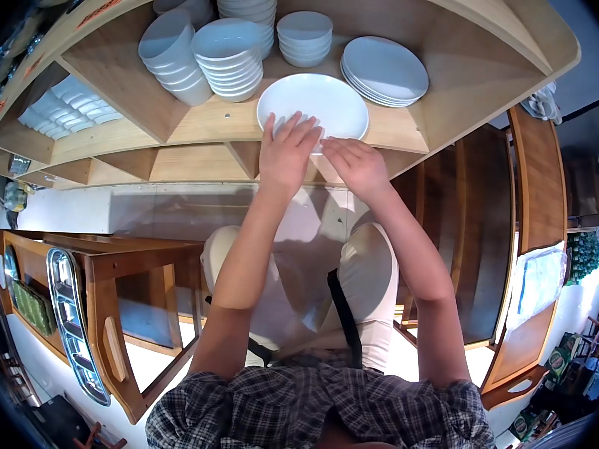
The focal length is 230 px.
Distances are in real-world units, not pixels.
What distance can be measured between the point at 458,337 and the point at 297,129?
1.332 feet

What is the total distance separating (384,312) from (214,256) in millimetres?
422

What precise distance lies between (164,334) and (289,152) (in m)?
0.454

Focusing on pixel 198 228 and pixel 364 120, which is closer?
pixel 364 120

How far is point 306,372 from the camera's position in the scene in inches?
10.48

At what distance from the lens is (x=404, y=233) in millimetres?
335

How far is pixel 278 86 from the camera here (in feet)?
1.190

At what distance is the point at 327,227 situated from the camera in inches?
33.50

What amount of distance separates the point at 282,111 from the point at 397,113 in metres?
0.259

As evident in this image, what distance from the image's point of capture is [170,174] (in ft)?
2.516

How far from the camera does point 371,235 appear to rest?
0.587m

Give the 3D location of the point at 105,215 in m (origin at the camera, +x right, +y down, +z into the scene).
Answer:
(-0.967, -0.035, 0.839)

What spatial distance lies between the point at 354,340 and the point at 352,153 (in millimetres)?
397

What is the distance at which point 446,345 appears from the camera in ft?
0.795

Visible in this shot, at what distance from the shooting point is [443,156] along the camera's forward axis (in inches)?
25.74

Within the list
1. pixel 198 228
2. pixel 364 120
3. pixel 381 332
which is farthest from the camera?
pixel 198 228

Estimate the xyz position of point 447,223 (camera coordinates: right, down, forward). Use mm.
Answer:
(477, 2, 632)

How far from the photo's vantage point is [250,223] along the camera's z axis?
0.348m

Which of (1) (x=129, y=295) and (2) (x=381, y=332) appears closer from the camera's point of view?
(1) (x=129, y=295)

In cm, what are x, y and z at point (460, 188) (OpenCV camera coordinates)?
(37.0, -8.0, 42.7)

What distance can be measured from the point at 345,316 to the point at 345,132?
1.333 feet

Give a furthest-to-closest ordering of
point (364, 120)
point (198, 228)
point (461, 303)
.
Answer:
point (198, 228) > point (461, 303) > point (364, 120)
